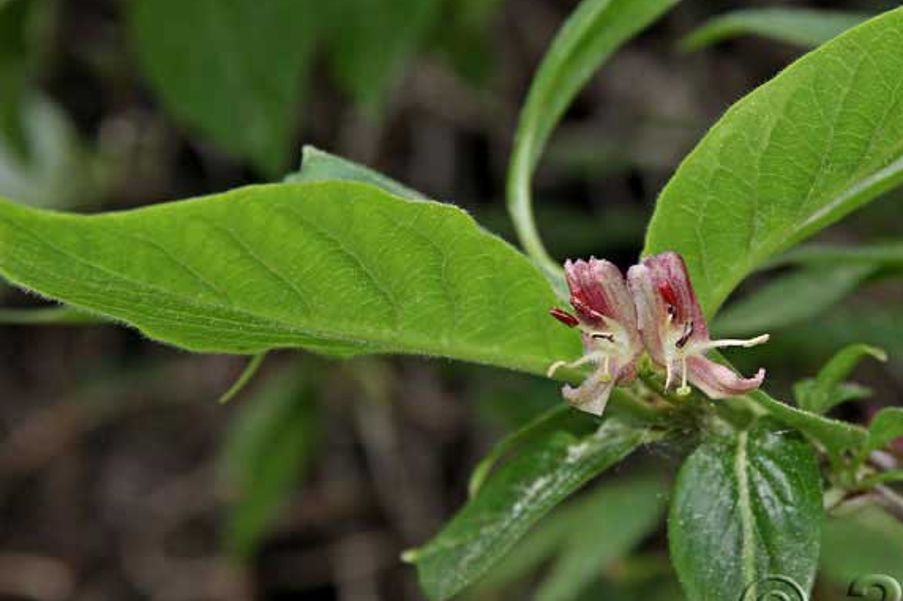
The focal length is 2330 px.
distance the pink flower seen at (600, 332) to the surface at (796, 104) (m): 0.026
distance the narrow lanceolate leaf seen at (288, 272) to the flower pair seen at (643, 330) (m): 0.032
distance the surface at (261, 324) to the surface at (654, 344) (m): 0.035
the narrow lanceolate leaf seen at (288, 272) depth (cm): 19.8
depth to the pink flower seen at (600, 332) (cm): 20.6
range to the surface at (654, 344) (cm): 20.6
